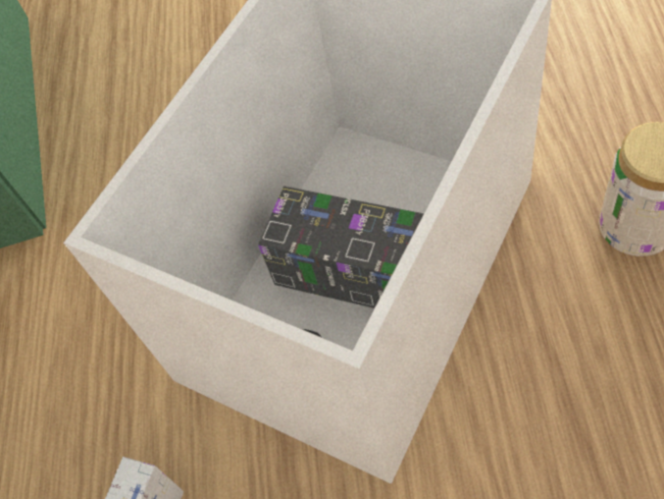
How far back from the lens is the box at pixel (335, 245)?
Options: 120.6 centimetres | 63.0 centimetres
63.0 centimetres
Depth of the surface at (313, 124) from the viewer?
Options: 41.4 centimetres | 72.6 centimetres
72.6 centimetres
Range to the surface at (138, 129)?
Options: 125.5 centimetres | 191.6 centimetres | 292.6 centimetres | 82.2 centimetres
82.2 centimetres
How far does the camera sit from the jar at pixel (649, 188)?
Options: 58.7 centimetres | 30.1 centimetres
58.7 centimetres
What's the depth to the surface at (613, 176)?
Options: 35.9 centimetres | 61.6 centimetres
61.6 centimetres
How far into the scene is the surface at (190, 417), counting from the camera?
Options: 116.6 centimetres | 64.9 centimetres
64.9 centimetres
If you measured from the camera, would the surface at (163, 99) or the surface at (501, 221) be closer?
Options: the surface at (163, 99) | the surface at (501, 221)
the surface at (501, 221)
